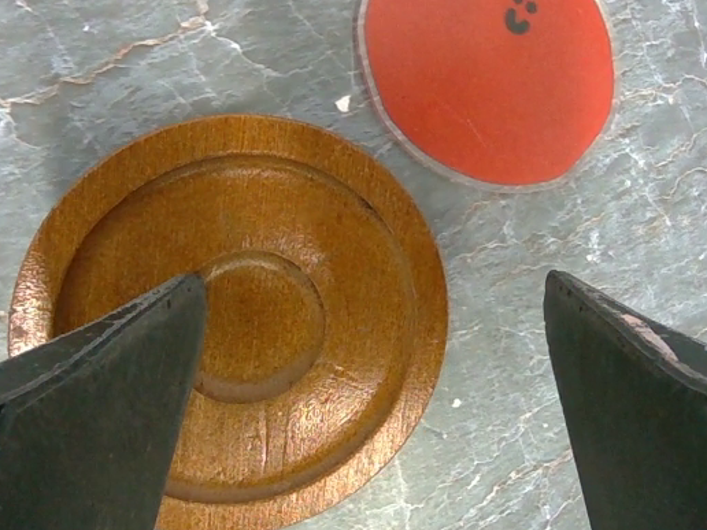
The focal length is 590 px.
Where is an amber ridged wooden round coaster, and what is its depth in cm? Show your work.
Position in the image: (241, 197)
Opposite edges: (111, 158), (376, 471)
Size in pixels = √((376 - 111)² + (471 - 158)²) = 410 px
True size ≈ 10.6 cm
Distance = focal length × true size / size in pixels = 590 × 10.6 / 410 = 15.3 cm
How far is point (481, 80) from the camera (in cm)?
17.6
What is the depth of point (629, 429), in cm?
9.8
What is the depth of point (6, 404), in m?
0.073
